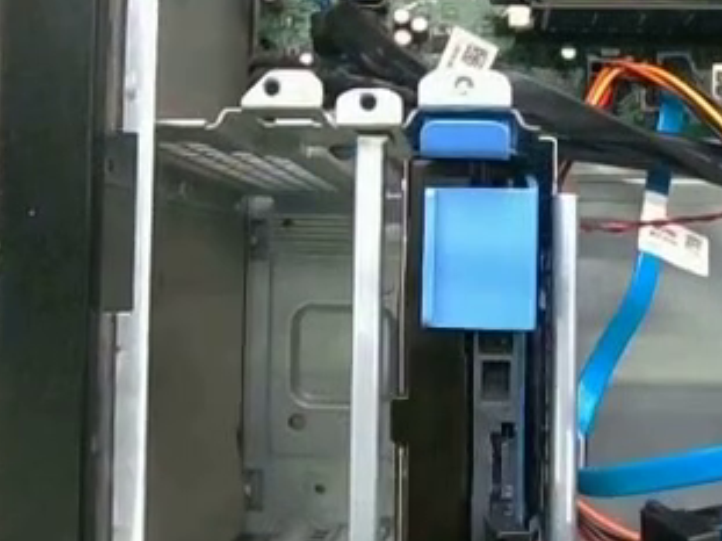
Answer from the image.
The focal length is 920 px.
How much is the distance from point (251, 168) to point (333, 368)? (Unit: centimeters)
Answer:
10.0 cm
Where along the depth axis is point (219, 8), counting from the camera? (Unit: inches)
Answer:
10.9 in
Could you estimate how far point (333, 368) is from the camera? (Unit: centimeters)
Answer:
33.1 cm
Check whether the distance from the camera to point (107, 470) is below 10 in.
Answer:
yes
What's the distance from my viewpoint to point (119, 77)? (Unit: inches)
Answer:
6.6 in
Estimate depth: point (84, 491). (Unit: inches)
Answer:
6.5 in
